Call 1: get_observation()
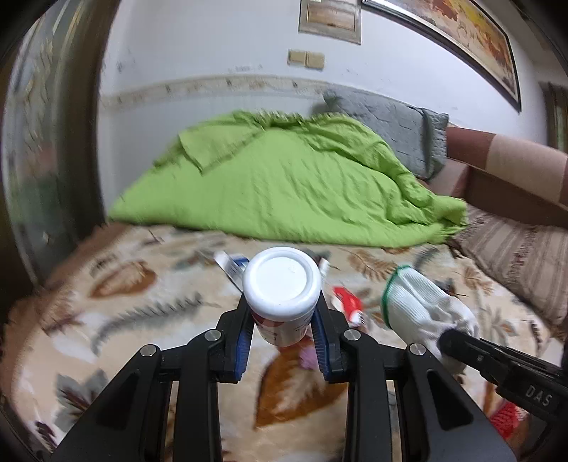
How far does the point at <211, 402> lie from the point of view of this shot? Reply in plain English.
Estimated at 0.047 m.
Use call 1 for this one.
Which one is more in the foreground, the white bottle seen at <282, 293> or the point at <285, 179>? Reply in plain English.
Pretty sure it's the white bottle seen at <282, 293>.
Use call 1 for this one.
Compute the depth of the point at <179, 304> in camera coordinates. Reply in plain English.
0.337 m.
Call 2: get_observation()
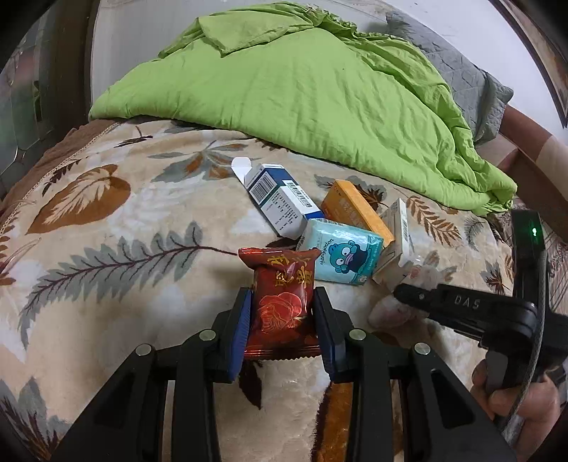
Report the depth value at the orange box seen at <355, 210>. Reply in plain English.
0.230 m from the camera.
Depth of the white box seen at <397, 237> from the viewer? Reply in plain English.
Looks like 0.206 m.
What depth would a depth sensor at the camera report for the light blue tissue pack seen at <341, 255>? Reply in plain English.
It's about 0.185 m away.
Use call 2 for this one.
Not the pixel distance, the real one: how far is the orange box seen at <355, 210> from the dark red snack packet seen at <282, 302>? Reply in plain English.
That's roughly 0.160 m.
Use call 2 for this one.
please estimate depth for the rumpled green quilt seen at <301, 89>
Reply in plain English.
The depth is 0.369 m.
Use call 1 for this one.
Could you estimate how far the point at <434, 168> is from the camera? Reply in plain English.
About 0.863 m from the camera.
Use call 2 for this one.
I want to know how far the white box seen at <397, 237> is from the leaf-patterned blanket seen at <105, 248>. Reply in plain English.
I get 0.295 m.
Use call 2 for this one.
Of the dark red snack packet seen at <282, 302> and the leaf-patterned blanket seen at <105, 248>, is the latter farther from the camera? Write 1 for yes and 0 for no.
1
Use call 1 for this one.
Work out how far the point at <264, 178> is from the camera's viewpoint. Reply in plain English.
0.635 m from the camera.
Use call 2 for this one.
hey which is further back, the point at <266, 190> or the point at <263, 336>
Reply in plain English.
Probably the point at <266, 190>.
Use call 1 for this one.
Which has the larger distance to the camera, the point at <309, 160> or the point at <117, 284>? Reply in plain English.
The point at <309, 160> is the farther one.
